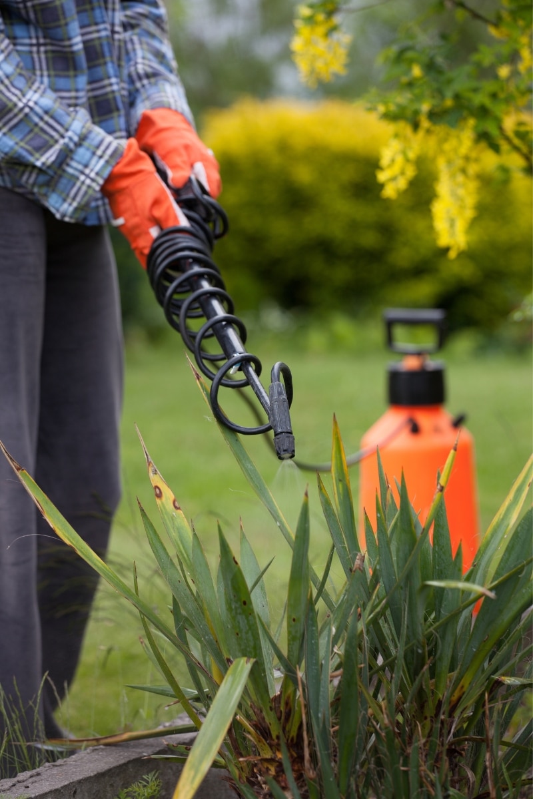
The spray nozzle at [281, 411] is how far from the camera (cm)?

149.2 centimeters

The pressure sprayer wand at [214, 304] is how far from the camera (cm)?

170.0 centimeters

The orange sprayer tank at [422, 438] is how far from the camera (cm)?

242.4 centimeters

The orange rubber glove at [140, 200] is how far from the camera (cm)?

181.1 centimeters

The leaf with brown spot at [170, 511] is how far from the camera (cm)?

151.6 centimeters

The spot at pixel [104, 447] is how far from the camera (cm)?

207.6 centimeters

